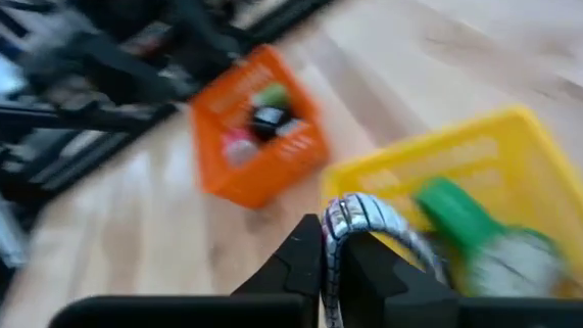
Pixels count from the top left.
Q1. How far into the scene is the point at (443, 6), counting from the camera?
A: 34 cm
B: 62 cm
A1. A

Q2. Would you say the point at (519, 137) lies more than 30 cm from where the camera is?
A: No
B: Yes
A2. A

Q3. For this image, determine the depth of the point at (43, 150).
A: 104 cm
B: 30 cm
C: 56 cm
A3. C

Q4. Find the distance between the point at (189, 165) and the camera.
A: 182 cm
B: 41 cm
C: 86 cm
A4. B

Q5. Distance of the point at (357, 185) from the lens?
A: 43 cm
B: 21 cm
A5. B

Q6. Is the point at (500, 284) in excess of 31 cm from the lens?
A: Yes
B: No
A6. B

